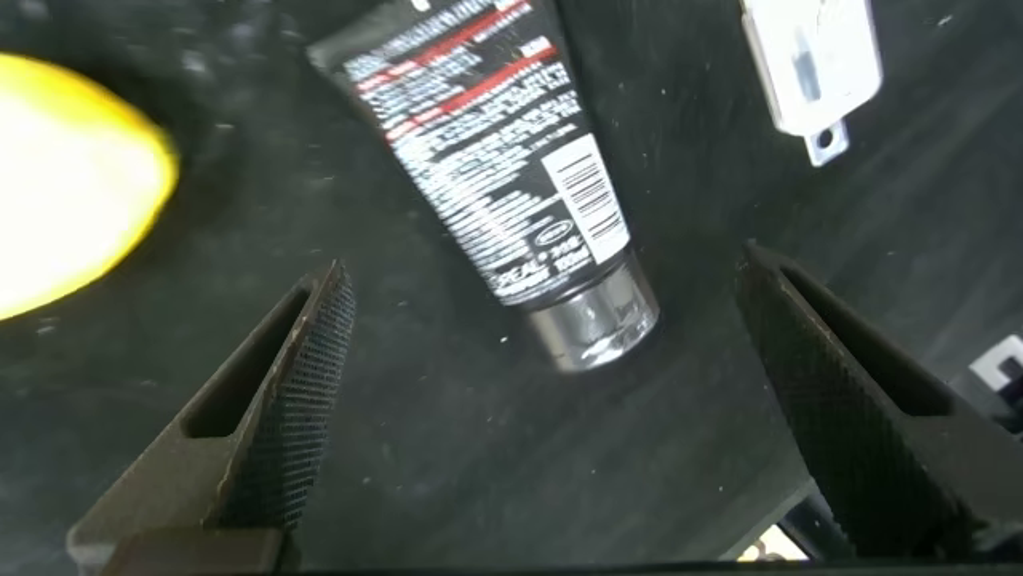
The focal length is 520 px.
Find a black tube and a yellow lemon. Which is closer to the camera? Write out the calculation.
Black tube: pixel (494, 176), depth ≈ 15.7 cm
Yellow lemon: pixel (72, 202), depth ≈ 12.0 cm
Comparison: 12.0 < 15.7
Closer to the camera: yellow lemon
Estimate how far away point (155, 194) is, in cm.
13.7
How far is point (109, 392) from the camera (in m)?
0.188
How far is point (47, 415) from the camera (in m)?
0.187
